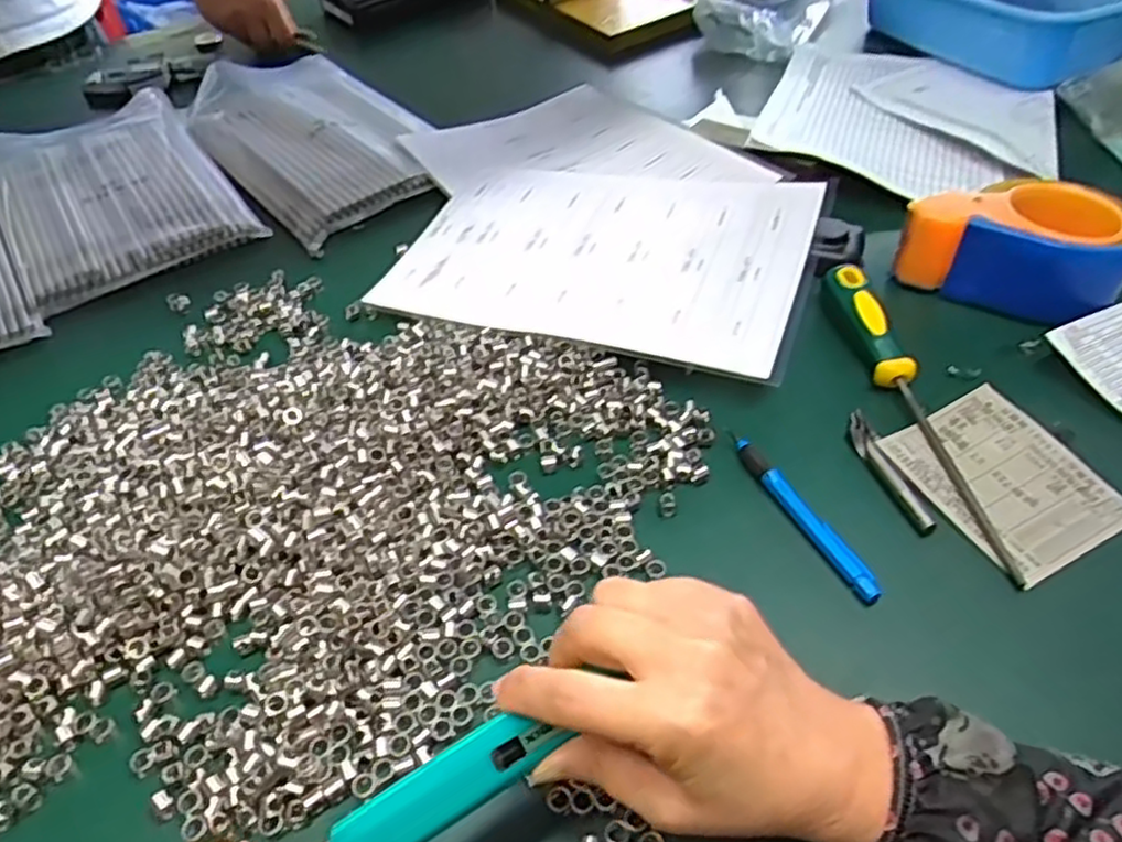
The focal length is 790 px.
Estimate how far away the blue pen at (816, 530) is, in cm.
42.7
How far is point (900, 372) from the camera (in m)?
0.459
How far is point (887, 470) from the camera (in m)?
0.444
